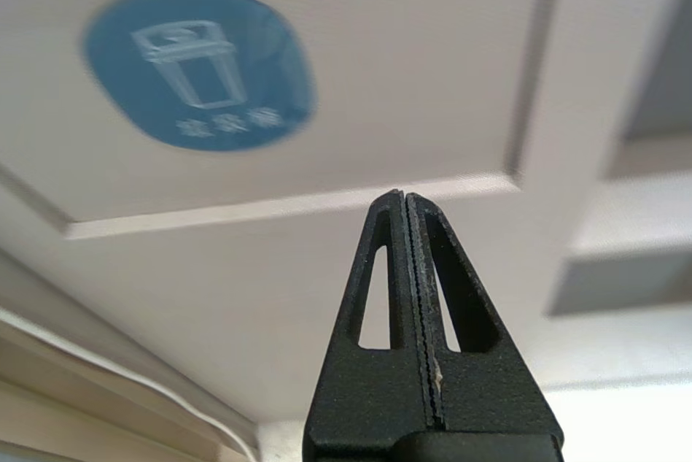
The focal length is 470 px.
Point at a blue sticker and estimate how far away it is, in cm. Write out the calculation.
Position in the image: (198, 68)
Edges: (90, 68), (308, 68)
Apparent size = 308 - 90 = 218 px
Actual size: about 9.7 cm
Depth = focal length * actual size / apparent size = 470 * 9.7 / 218 = 20.9 cm
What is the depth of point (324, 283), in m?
0.39
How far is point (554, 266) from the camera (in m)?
0.38
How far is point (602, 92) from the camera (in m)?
0.23
